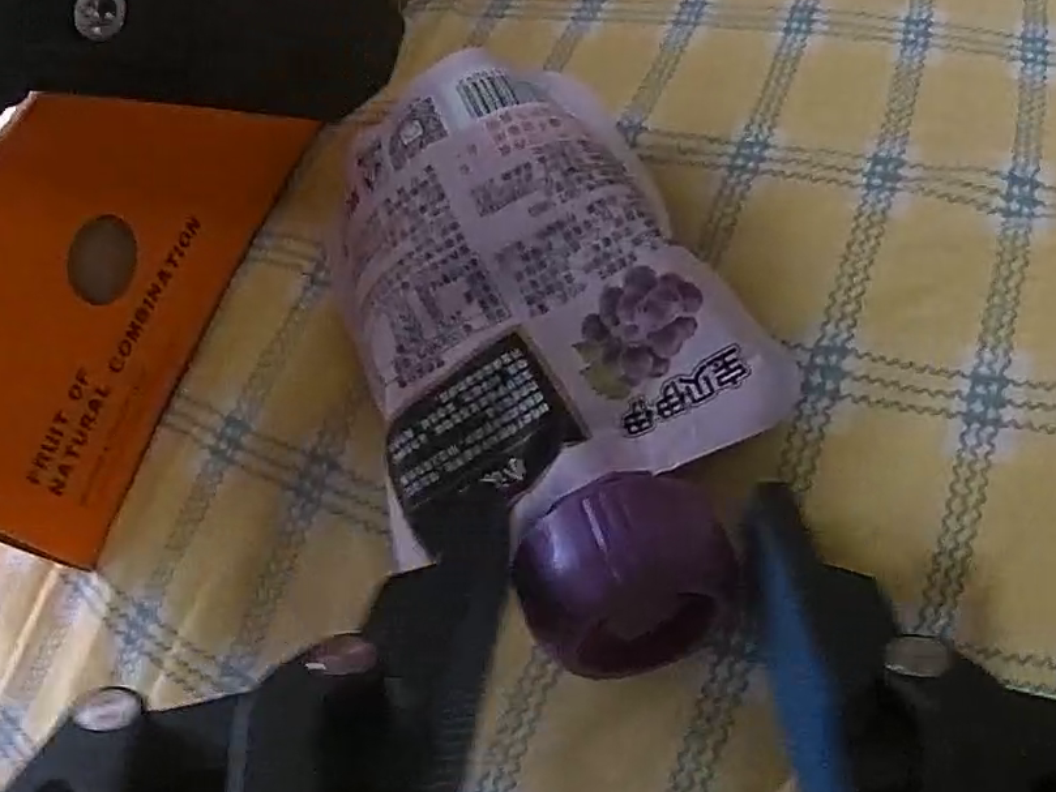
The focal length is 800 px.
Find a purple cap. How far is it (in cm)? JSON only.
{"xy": [624, 577], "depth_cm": 10.2}
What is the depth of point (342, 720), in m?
0.070
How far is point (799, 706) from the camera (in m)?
0.079
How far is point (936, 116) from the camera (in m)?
0.166
